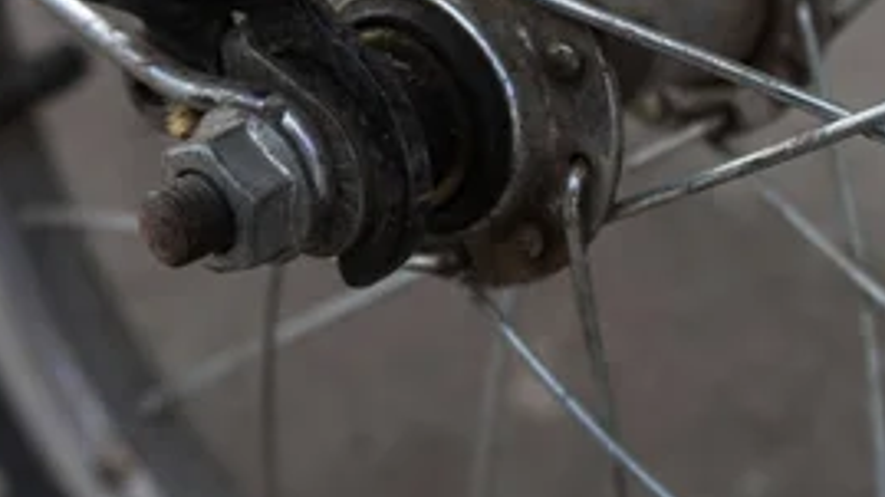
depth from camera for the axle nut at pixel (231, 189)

11.3 in

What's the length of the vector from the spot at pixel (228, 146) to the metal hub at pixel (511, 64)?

1.6 in

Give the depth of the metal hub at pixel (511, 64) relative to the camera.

12.4 in

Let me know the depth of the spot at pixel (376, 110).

11.7 in

